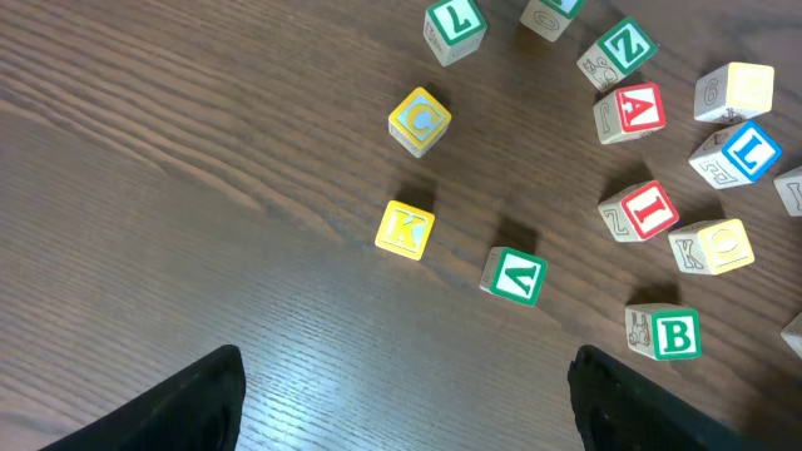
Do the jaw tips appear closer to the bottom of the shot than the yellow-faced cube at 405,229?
yes
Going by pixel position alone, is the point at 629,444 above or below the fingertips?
below
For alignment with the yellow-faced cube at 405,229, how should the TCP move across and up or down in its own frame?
right 0.1 cm and down 4.0 cm
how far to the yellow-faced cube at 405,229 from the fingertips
15.8 cm
